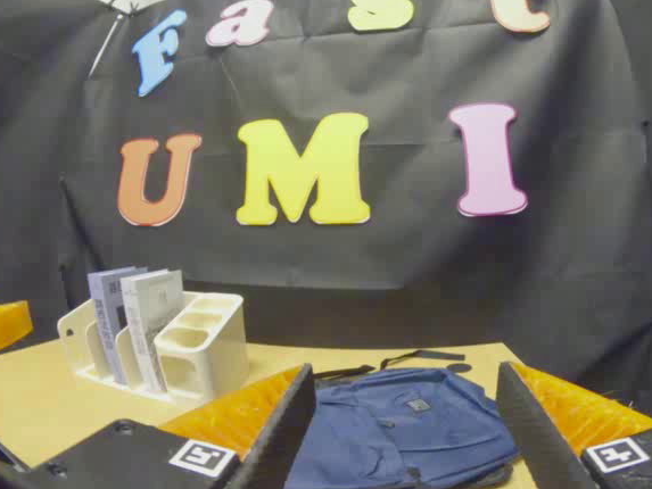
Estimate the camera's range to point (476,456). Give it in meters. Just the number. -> 0.33
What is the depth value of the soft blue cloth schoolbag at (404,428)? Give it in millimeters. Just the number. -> 449
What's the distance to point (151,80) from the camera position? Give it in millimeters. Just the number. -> 1071
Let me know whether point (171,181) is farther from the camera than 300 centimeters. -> no
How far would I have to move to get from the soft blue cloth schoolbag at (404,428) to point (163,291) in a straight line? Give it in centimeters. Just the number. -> 51
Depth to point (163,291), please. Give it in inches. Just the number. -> 26
